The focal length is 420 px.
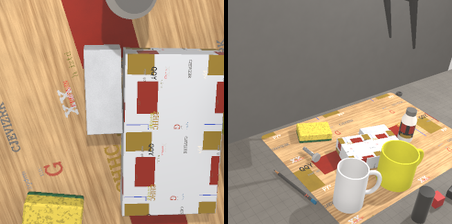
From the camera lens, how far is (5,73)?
0.42m

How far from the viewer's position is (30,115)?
0.43 meters

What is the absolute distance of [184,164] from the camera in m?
0.41

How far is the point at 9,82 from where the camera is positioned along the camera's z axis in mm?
422

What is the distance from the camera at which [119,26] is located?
408 millimetres

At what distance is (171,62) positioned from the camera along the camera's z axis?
0.38 meters

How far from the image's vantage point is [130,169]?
0.41m
